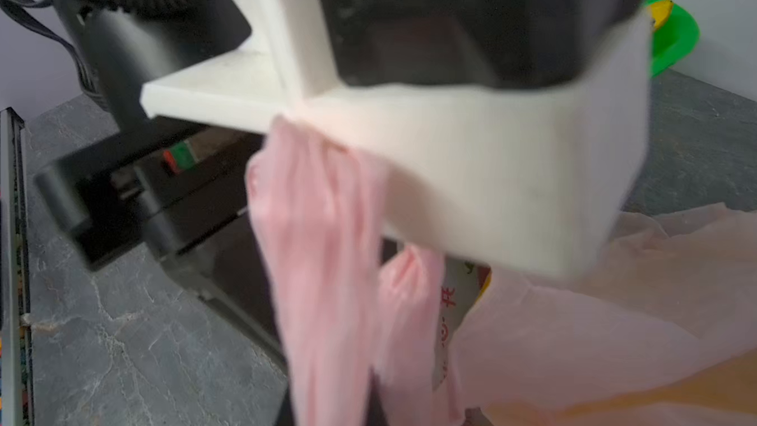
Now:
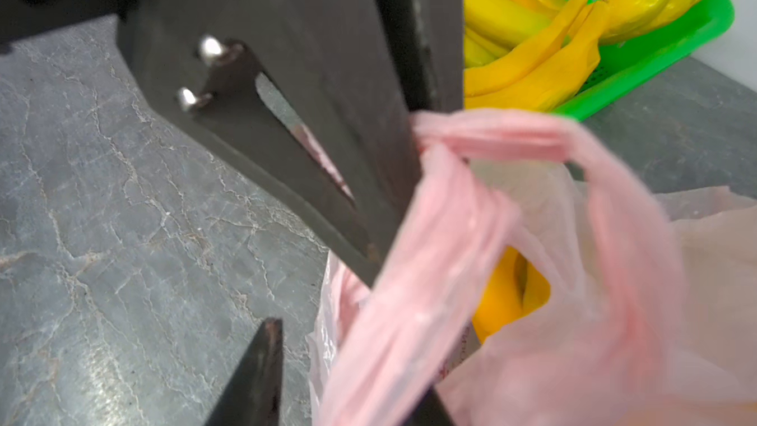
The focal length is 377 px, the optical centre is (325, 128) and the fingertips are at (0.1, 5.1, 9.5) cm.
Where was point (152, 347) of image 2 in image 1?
[181, 398]
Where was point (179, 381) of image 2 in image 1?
out of view
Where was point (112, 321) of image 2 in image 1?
[145, 375]
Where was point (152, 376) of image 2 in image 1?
out of view
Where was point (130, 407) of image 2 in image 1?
out of view
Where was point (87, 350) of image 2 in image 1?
[124, 403]
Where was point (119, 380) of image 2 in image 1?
out of view
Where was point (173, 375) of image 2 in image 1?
[201, 423]
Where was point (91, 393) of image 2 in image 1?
out of view
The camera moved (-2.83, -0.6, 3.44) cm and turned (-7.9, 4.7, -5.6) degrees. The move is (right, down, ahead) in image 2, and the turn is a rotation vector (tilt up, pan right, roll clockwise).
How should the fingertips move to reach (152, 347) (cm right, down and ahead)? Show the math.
Same point in image 1: (181, 398)
Lens distortion: small, but non-square pixels can throw off triangulation
Depth: about 27.1 cm
Right of the camera: about -12.5 cm
Down from the camera: about 14.7 cm
Offset = (right, down, depth) - fingertips = (-12.5, 14.7, 27.1) - (0.1, 5.1, 9.5) = (-12.6, 9.6, 17.6) cm
Between the fingers? no
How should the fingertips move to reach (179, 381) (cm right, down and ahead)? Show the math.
Same point in image 1: out of view, so can't triangulate
Depth: about 25.8 cm
Right of the camera: about -10.0 cm
Down from the camera: about 16.2 cm
Offset = (right, down, depth) - fingertips = (-10.0, 16.2, 25.8) - (0.1, 5.1, 9.5) = (-10.1, 11.1, 16.3) cm
Between the fingers? no
